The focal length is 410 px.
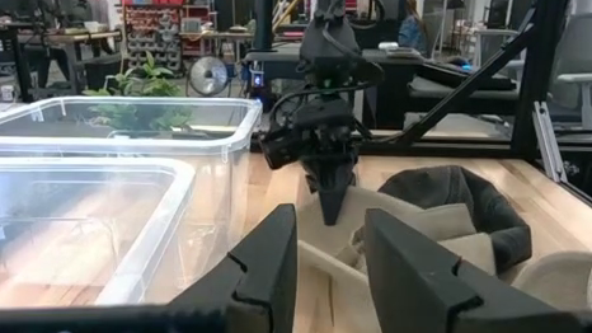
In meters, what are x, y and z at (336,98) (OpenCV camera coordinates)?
(0.041, -0.070, 0.425)

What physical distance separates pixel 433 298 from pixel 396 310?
0.064 feet

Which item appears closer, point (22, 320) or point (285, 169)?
point (22, 320)

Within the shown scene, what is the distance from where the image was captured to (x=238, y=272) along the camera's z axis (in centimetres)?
7.0

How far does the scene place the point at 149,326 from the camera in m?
0.037

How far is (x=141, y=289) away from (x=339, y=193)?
309 millimetres

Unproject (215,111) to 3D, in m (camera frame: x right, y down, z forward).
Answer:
(-0.090, -0.061, 0.456)

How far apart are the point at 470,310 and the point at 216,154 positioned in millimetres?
260

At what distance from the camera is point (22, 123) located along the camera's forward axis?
1.368ft

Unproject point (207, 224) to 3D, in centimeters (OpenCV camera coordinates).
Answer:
(-7.4, 4.8, 34.6)

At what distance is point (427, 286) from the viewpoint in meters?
0.068

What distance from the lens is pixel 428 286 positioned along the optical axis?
0.068 metres

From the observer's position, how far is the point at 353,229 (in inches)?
17.89

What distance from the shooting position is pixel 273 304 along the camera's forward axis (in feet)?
0.214

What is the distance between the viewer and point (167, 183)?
29.0 centimetres

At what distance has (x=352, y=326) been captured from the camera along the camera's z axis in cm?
34.1

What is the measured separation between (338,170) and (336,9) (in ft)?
0.567

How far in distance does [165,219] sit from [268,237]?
5.34 inches
